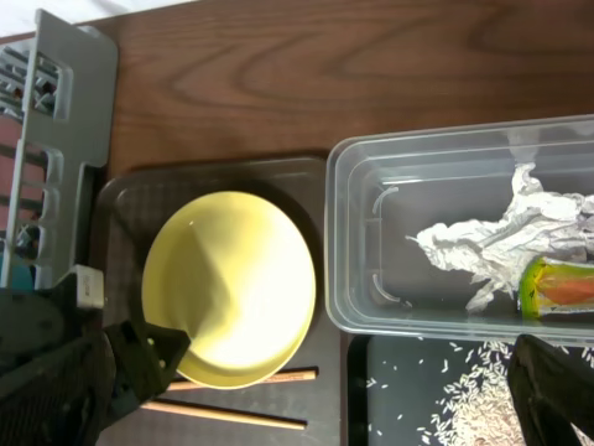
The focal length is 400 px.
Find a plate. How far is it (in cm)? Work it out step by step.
Location: (228, 283)
Edge pixels: (181, 209), (280, 366)
Apparent size = √((280 − 181)² + (366 − 209)²) = 186 px
Actual size ≈ 18.4 cm
Depth = focal length × actual size / apparent size = 400 × 18.4 / 186 = 39.6 cm
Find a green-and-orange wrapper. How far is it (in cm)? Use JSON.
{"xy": [566, 286], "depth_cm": 28.7}
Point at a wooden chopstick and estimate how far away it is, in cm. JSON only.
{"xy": [173, 408], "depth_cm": 40.0}
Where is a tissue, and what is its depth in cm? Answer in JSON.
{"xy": [563, 227], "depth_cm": 29.6}
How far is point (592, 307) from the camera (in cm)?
28.1
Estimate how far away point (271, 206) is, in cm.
38.1
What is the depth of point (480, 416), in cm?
31.7
